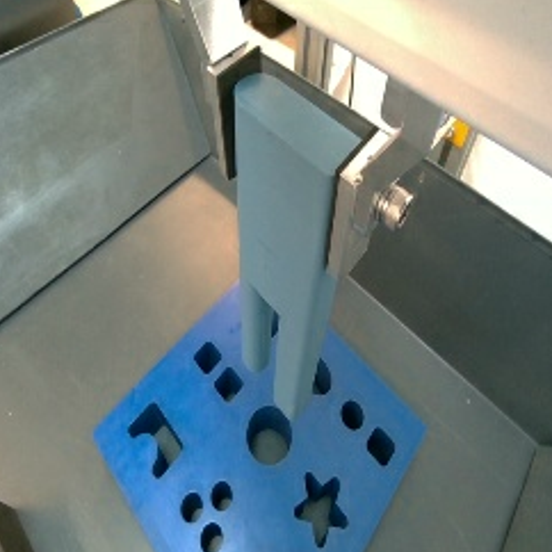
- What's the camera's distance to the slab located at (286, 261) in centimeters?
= 14.6
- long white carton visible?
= nope
